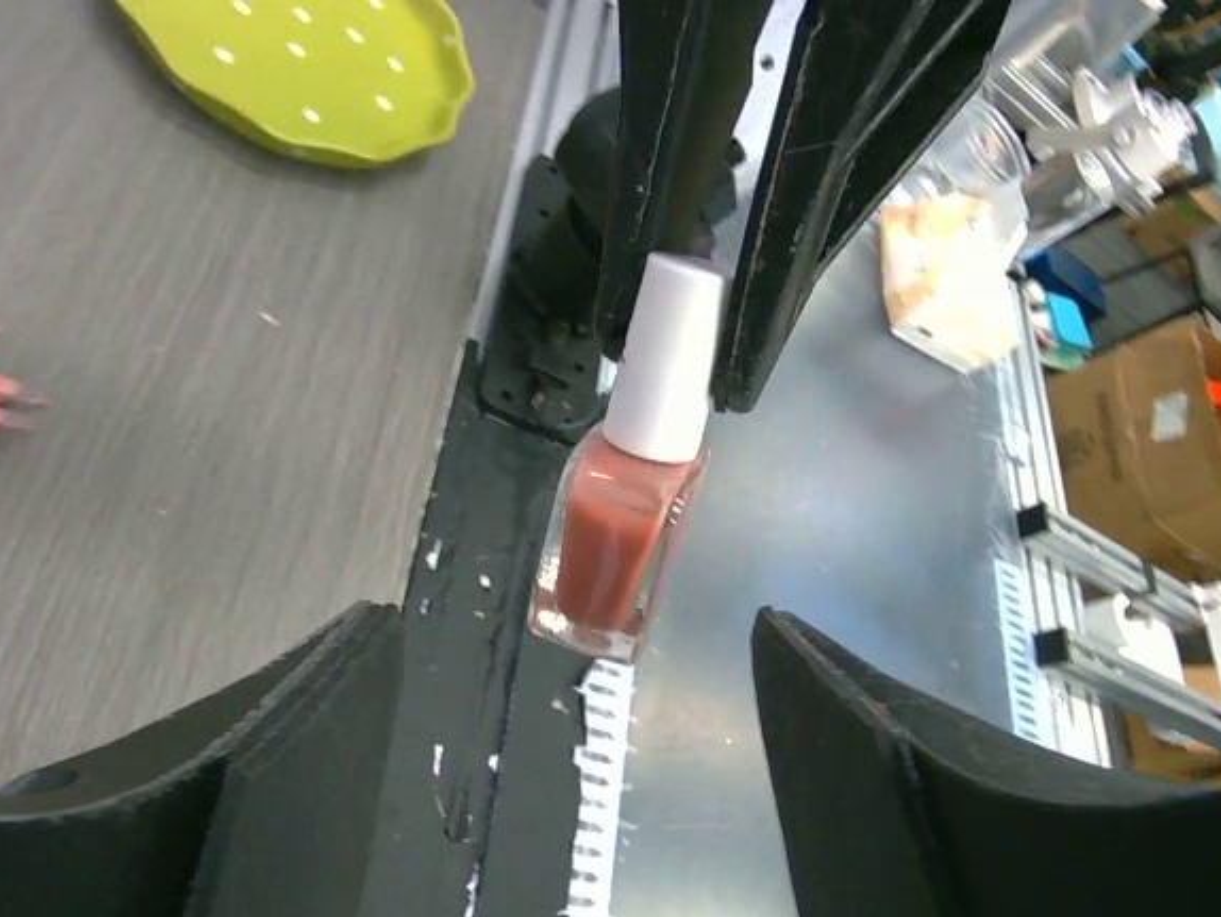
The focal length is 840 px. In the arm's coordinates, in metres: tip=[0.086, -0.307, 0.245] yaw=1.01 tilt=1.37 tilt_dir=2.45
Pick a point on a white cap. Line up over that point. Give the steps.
White cap: pixel (660, 398)
Going straight down, the gripper lands at: (574, 617)
Gap right in the picture ≈ -0.008 m (as if seen from straight overhead; perspective puts the point's pixel right of the landing spot)
Gap up in the picture ≈ 0.021 m
Picture right, in the arm's axes = (cos(yaw), sin(yaw)) = (cos(1.01), sin(1.01)) = (0.532, 0.847)
Picture up, in the arm's axes = (-sin(yaw), cos(yaw)) = (-0.847, 0.532)
Move = gap right · picture right + gap up · picture up = -0.008 · (0.532, 0.847) + 0.021 · (-0.847, 0.532) = (-0.022, 0.004) m
Goal = tip + move = (0.086, -0.307) + (-0.022, 0.004) = (0.064, -0.303) m
Distance to move = √((-0.022)² + 0.004²) = 0.022 m
Lined up before moving (within 0.02 m)? 0.022 ≥ 0.02, so no
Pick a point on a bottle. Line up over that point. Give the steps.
Bottle: pixel (630, 477)
Going straight down, the gripper lands at: (574, 617)
Gap right in the picture ≈ -0.008 m (as if seen from straight overhead; perspective puts the point's pixel right of the landing spot)
Gap up in the picture ≈ 0.011 m
Picture right, in the arm's axes = (cos(yaw), sin(yaw)) = (cos(1.01), sin(1.01)) = (0.532, 0.847)
Picture up, in the arm's axes = (-sin(yaw), cos(yaw)) = (-0.847, 0.532)
Move = gap right · picture right + gap up · picture up = -0.008 · (0.532, 0.847) + 0.011 · (-0.847, 0.532) = (-0.014, -0.001) m
Goal = tip + move = (0.086, -0.307) + (-0.014, -0.001) = (0.072, -0.308) m
Distance to move = √((-0.014)² + (-0.001)²) = 0.014 m
Lined up before moving (within 0.02 m)? 0.014 < 0.02, so yes
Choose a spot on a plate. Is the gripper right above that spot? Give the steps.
Plate: pixel (339, 84)
Going straight down, the gripper lands at: (574, 617)
Gap right in the picture ≈ -0.028 m
Gap up in the picture ≈ 0.370 m
Picture right, in the arm's axes = (cos(yaw), sin(yaw)) = (cos(1.01), sin(1.01)) = (0.532, 0.847)
Picture up, in the arm's axes = (-sin(yaw), cos(yaw)) = (-0.847, 0.532)
Move = gap right · picture right + gap up · picture up = -0.028 · (0.532, 0.847) + 0.370 · (-0.847, 0.532) = (-0.328, 0.173) m
Goal = tip + move = (0.086, -0.307) + (-0.328, 0.173) = (-0.242, -0.134) m
Distance to move = √((-0.328)² + 0.173²) = 0.371 m
Lined up (within 0.02 m)? 0.371 ≥ 0.02, so no
